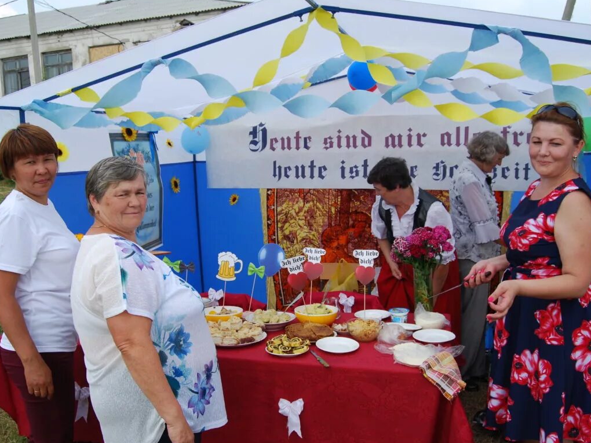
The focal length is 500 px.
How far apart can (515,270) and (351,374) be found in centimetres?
76

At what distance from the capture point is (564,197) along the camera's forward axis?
177 centimetres

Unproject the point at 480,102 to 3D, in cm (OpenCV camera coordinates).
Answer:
(114, -74, 315)

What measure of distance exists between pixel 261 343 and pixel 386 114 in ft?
9.49

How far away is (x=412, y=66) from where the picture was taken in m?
2.67

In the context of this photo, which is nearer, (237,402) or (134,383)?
(134,383)

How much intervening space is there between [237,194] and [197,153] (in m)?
0.59

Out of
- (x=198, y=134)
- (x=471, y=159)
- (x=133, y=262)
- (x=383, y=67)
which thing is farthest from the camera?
(x=198, y=134)

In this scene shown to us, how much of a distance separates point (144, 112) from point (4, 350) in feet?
6.73

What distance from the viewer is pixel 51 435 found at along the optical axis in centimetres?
186

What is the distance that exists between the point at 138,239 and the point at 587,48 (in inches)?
131

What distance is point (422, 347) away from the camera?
7.05 feet

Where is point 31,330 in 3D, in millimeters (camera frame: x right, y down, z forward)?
(-980, 404, 1839)

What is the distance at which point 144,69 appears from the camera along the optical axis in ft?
8.80

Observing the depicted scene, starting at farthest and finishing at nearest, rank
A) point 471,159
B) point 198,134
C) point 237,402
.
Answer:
1. point 198,134
2. point 471,159
3. point 237,402

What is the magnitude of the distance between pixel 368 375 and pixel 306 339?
403 millimetres

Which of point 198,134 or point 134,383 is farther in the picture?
point 198,134

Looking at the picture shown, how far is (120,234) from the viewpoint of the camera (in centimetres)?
153

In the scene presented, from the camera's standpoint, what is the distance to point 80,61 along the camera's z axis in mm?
18308

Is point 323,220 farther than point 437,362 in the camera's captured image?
Yes

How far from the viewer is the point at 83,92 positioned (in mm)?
3027

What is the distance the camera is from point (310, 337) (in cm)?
236

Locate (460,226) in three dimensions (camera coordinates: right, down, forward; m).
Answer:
(1.24, 0.04, 3.82)
